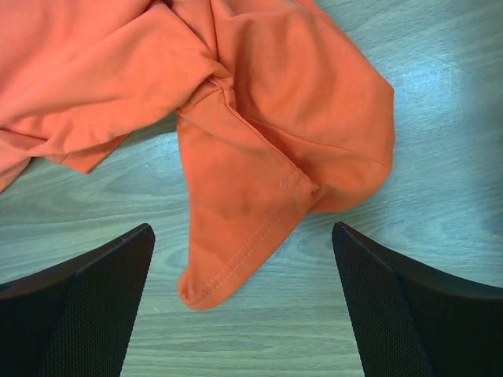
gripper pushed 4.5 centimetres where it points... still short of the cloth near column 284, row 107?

Yes.

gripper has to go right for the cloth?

Yes.

